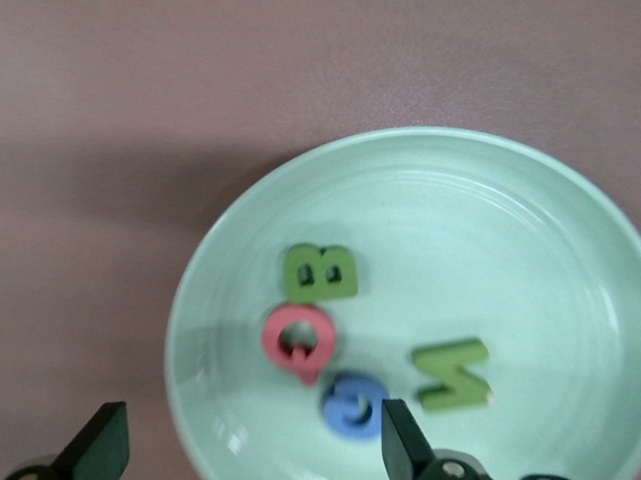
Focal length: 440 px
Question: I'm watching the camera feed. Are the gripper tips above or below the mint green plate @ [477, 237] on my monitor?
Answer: below

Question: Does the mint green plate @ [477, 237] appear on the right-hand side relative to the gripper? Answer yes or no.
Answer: yes

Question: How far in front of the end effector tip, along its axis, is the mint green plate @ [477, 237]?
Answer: 0.025 m

